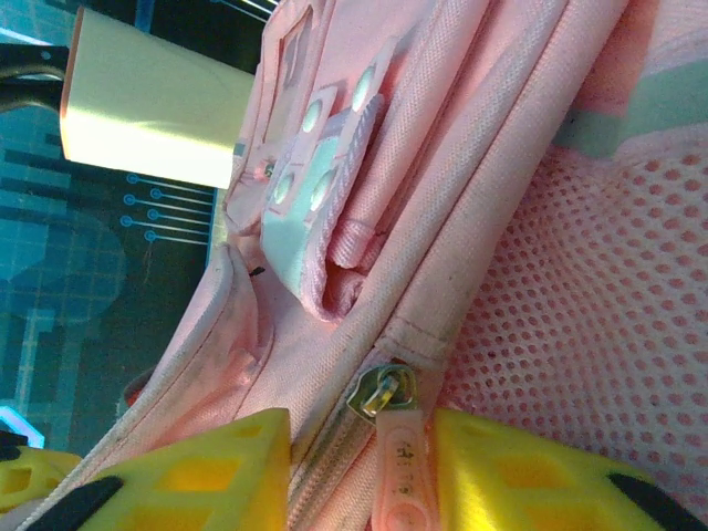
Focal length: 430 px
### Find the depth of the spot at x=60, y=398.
26.4 in

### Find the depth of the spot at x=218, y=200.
28.4 in

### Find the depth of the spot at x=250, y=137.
12.6 in

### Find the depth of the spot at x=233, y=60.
22.6 in

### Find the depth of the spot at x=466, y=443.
2.9 in

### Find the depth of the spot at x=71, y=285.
26.9 in

